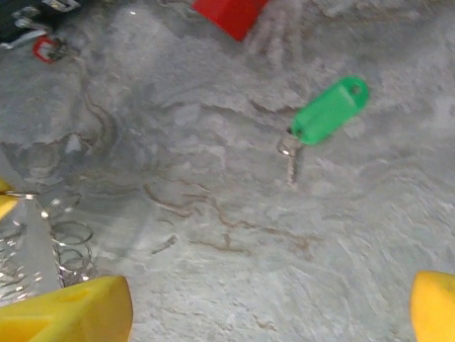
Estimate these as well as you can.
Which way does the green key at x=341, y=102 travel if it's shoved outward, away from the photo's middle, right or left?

right

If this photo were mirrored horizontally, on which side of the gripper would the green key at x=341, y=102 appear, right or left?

left

